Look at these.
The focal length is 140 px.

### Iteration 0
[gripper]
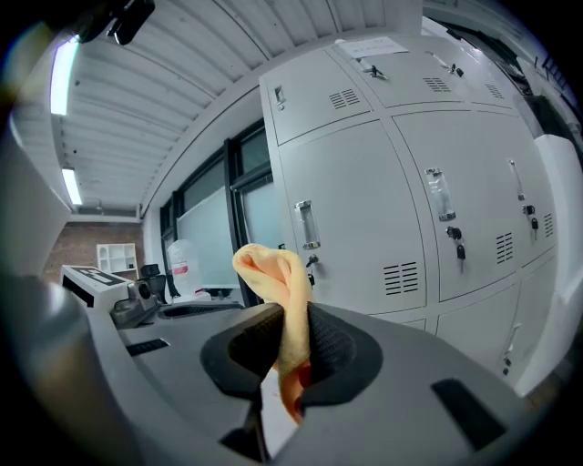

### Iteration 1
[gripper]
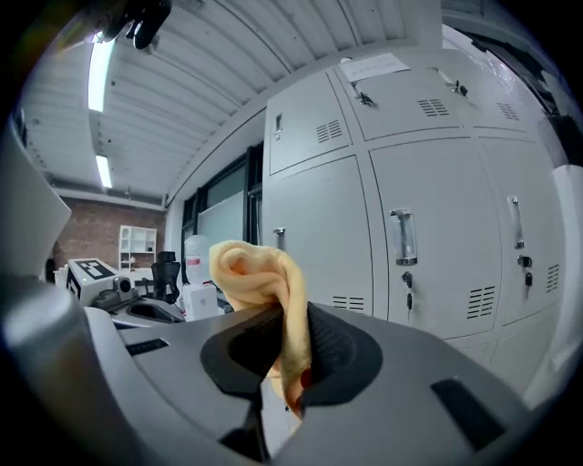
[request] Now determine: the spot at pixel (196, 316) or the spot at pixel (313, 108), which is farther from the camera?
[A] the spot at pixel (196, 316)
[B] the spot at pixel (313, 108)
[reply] [A] the spot at pixel (196, 316)
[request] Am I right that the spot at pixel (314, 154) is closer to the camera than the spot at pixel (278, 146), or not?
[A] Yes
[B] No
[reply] [A] Yes
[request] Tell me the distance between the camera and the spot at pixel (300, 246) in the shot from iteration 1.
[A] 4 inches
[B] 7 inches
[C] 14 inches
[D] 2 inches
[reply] [C] 14 inches
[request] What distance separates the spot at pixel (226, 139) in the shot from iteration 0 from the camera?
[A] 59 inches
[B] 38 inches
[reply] [A] 59 inches
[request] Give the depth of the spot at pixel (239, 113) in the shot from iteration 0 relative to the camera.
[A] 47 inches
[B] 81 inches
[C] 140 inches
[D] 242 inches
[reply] [A] 47 inches
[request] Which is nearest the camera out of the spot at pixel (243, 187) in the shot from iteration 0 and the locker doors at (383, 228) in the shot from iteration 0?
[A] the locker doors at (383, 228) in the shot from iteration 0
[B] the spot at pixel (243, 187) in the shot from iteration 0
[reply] [A] the locker doors at (383, 228) in the shot from iteration 0
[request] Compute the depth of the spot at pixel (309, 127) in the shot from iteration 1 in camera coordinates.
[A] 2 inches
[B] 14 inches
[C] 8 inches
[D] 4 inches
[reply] [B] 14 inches
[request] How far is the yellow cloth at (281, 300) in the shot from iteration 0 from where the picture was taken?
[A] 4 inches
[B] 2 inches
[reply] [A] 4 inches
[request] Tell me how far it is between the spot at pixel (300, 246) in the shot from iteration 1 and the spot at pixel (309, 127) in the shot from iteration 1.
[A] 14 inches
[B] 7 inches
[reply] [A] 14 inches
